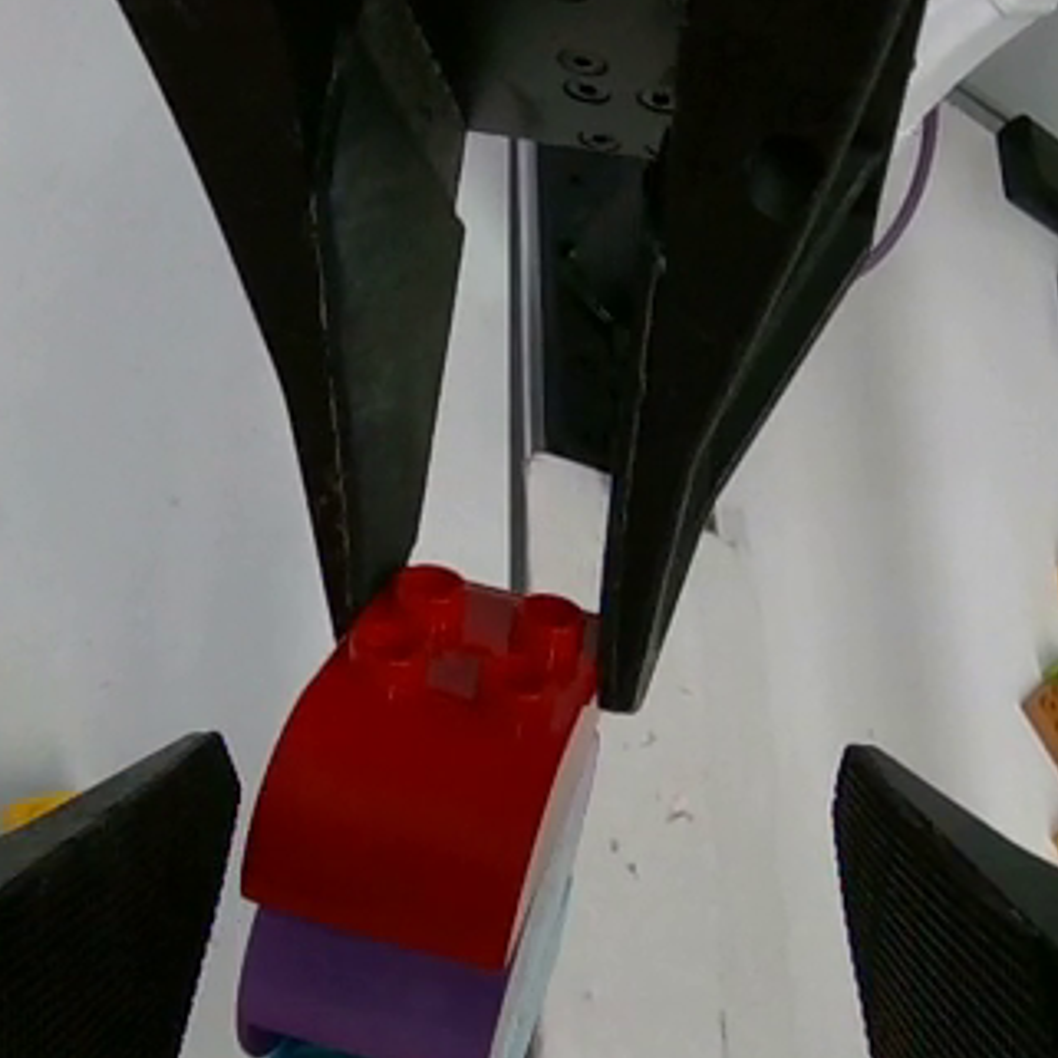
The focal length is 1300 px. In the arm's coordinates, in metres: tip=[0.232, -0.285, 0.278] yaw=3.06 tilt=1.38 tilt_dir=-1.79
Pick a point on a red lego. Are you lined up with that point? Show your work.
Red lego: pixel (426, 786)
Where the gripper would land if lowered straight down: (527, 768)
Error right in the image ~ -0.014 m
Error up in the image ~ -0.005 m
Image right, in the arm's axes = (cos(yaw), sin(yaw)) = (cos(3.06), sin(3.06)) = (-0.997, 0.082)
Image up, in the arm's axes = (-sin(yaw), cos(yaw)) = (-0.082, -0.997)
Move = error right * image right + error up * image up = -0.014 * (-0.997, 0.082) + (-0.005) * (-0.082, -0.997) = (0.014, 0.004) m
Goal = tip + move = (0.232, -0.285) + (0.014, 0.004) = (0.246, -0.281) m
Length of the move = sqrt(0.014**2 + 0.004**2) = 0.015 m
Lined up (within 0.02 m)? 0.015 < 0.02, so yes
